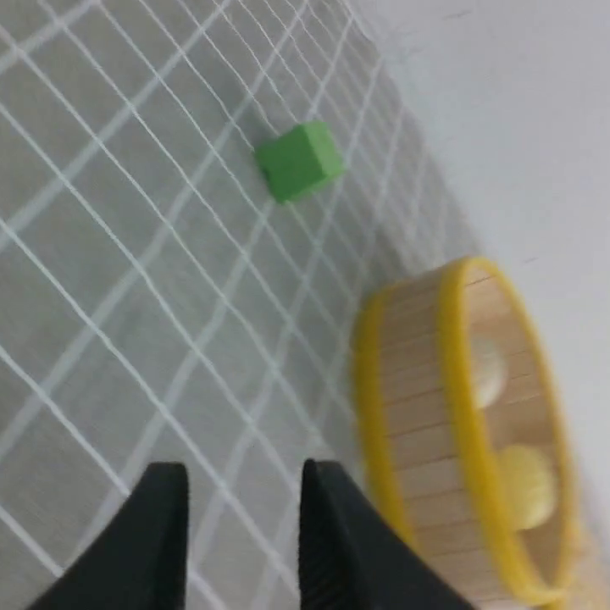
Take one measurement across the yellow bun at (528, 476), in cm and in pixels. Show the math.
True span ~ 5.2 cm
Endpoints: (520, 444), (540, 524)
Span in pixels = sqrt((540 - 520)**2 + (524 - 444)**2) = 82 px
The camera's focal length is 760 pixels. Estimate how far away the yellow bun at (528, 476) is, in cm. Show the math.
Depth = focal length * true span / span in pixels = 760 * 5.2 / 82 = 48.2 cm
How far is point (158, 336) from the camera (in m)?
0.30
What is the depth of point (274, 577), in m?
0.33
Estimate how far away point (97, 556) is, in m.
0.09
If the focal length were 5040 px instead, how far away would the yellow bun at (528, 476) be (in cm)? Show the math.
Depth = focal length * true span / span in pixels = 5040 * 5.2 / 82 = 319.6 cm
